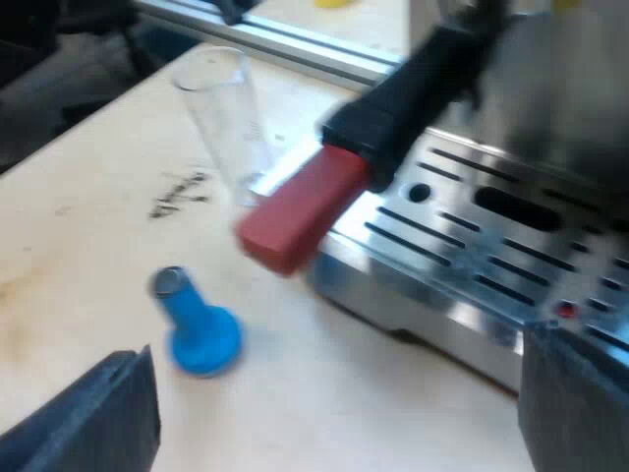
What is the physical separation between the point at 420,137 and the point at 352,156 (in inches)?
1.23

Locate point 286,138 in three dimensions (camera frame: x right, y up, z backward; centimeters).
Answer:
(-3.3, 9.8, -53.8)

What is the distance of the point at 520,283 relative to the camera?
0.322m

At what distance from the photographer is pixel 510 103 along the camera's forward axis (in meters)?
0.365

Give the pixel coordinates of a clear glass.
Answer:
(227, 118)

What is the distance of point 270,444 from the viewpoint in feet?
1.130

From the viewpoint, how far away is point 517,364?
1.010 ft

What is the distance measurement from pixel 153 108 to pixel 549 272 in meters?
0.439

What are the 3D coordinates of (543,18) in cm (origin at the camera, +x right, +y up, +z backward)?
(11.5, 12.0, -31.6)

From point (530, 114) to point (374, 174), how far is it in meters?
0.196

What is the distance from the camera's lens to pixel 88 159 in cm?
56.8

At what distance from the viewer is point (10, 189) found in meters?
0.559

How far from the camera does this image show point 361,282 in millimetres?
360

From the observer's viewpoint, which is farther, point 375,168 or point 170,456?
point 170,456

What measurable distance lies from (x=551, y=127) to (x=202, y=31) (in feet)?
1.504

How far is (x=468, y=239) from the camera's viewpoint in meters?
0.349

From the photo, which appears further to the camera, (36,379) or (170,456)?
(36,379)

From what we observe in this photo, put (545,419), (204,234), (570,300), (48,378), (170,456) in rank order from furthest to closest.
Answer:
1. (204,234)
2. (48,378)
3. (170,456)
4. (570,300)
5. (545,419)
